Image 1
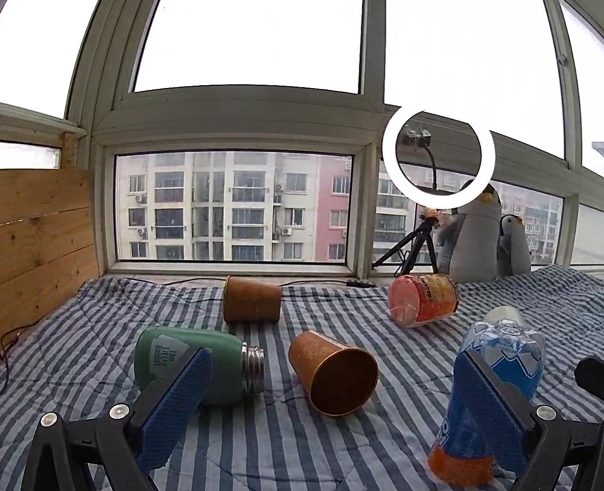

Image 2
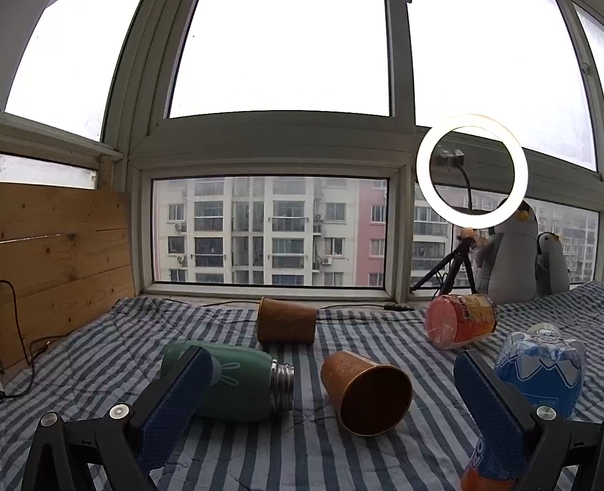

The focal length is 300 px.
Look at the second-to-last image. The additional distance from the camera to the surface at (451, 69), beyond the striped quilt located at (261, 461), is 0.51 m.
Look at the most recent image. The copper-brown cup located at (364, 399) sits 0.26 m from the camera.
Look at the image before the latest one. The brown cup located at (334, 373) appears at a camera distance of 0.28 m.
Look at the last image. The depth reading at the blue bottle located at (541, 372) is 0.11 m.
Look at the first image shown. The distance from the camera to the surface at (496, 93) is 0.72 m.
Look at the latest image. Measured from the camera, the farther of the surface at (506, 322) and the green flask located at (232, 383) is the surface at (506, 322).
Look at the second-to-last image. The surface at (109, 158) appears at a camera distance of 0.62 m.
